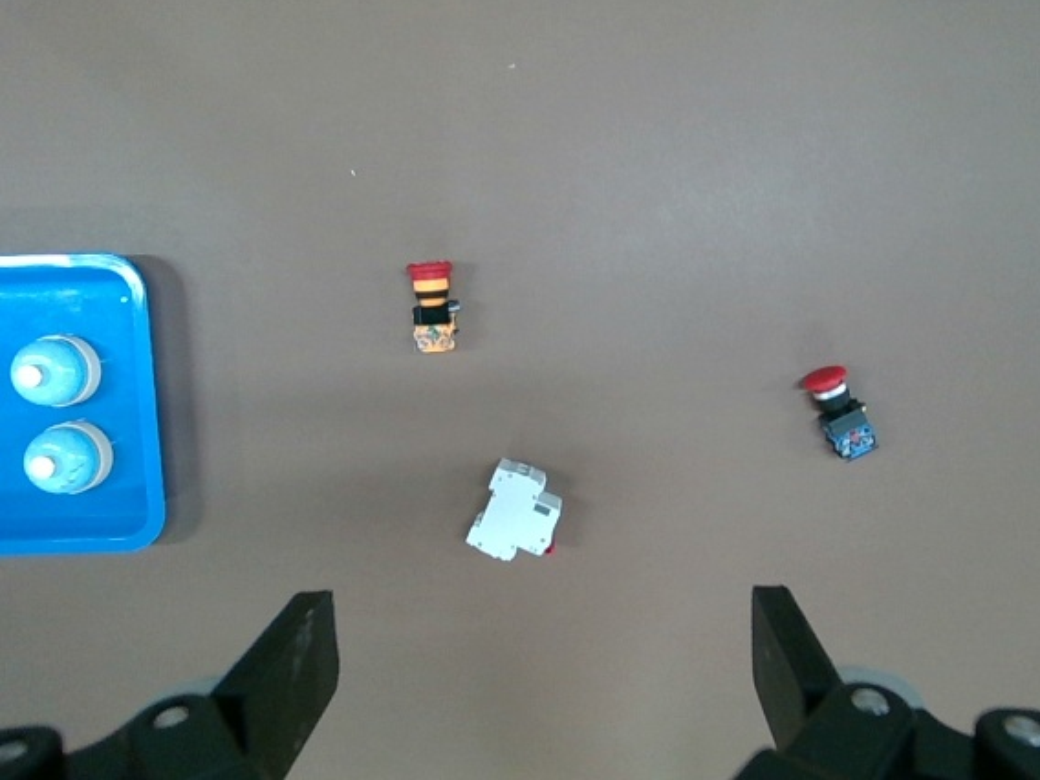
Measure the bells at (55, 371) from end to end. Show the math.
Actual size: about 6.2 cm
Opposite edges: (55, 335), (55, 407)
Size in the image = 407 - 335 = 72 px
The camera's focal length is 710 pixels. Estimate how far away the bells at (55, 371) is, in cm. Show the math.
Distance = focal length * actual size / size in the image = 710 * 6.2 / 72 = 61.1 cm
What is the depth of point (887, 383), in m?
0.635
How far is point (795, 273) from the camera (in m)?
0.626
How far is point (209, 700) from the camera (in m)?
0.111
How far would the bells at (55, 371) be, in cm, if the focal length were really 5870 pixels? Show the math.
Distance = focal length * actual size / size in the image = 5870 * 6.2 / 72 = 505.5 cm
